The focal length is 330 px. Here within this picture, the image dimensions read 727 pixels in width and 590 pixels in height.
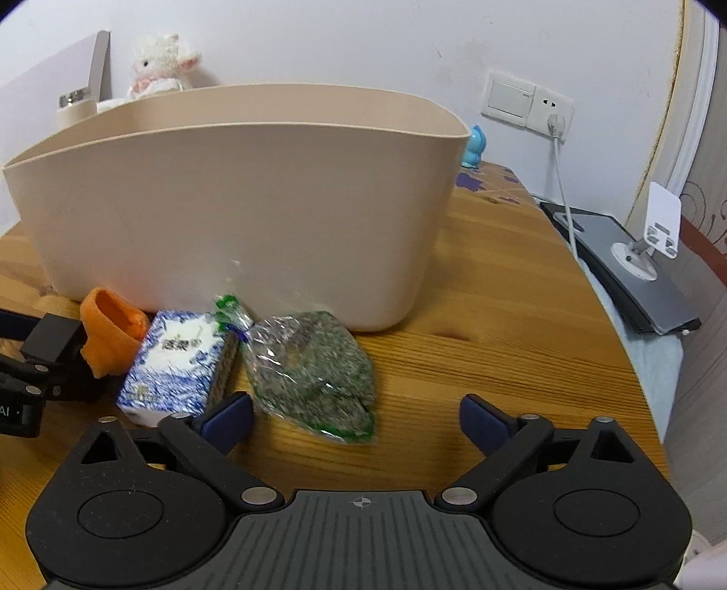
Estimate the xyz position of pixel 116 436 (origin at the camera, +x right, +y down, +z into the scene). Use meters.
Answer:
(-0.064, 0.031, 0.068)

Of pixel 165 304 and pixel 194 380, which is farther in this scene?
pixel 165 304

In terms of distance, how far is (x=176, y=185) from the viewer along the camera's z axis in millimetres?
119

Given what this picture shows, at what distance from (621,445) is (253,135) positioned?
0.505 ft

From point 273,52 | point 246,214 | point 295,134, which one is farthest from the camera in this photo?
point 273,52

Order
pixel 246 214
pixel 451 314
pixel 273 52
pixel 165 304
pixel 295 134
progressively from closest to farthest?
pixel 295 134 → pixel 246 214 → pixel 165 304 → pixel 451 314 → pixel 273 52

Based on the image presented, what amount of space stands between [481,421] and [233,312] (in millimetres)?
121

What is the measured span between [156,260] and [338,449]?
130 mm

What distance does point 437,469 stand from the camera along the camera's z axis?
145 mm

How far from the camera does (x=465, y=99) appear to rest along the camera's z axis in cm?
48.7

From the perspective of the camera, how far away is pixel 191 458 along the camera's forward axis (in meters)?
0.07

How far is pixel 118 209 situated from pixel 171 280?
1.92 inches

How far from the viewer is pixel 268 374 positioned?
0.466 feet

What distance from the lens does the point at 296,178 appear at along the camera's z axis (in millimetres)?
121

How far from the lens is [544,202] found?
1.787 feet

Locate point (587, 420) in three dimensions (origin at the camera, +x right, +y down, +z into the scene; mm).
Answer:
(140, 62, 169)

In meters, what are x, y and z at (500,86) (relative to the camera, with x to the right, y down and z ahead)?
(0.244, -0.407, 0.452)

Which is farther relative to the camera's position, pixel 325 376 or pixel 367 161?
pixel 325 376

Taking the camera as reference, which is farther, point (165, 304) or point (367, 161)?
point (165, 304)

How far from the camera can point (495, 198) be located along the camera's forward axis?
40.7 cm

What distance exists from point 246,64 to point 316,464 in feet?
2.16

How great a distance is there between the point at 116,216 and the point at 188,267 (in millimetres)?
48

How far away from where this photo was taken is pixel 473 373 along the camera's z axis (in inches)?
7.48
